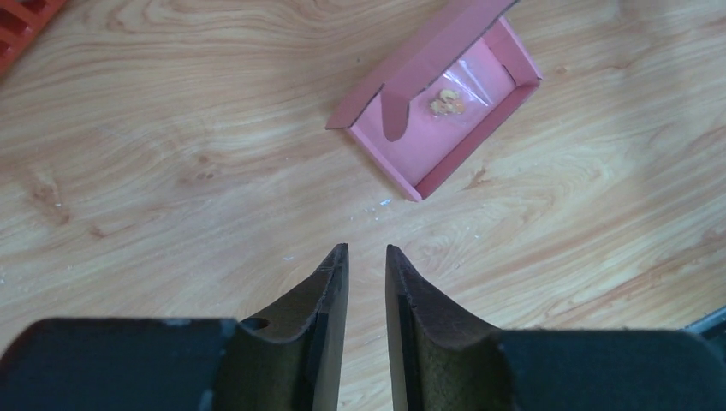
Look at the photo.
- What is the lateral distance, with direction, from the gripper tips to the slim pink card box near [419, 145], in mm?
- Roughly 37 mm right.
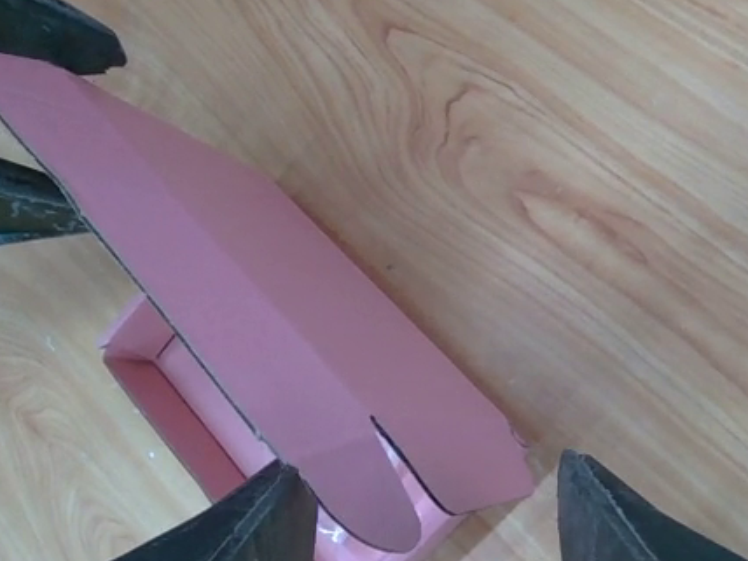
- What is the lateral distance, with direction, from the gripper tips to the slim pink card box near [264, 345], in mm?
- Roughly 29 mm left.
